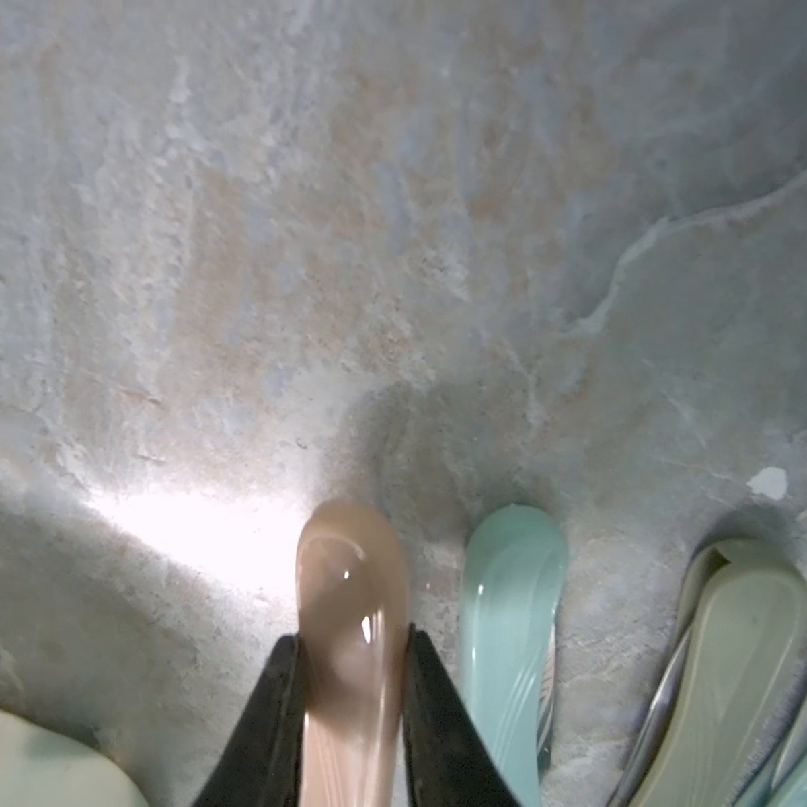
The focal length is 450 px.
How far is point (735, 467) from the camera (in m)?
0.106
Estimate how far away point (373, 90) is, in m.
0.087
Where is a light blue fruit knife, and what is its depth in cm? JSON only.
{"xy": [517, 553], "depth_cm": 10.6}
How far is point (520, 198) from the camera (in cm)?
9.1
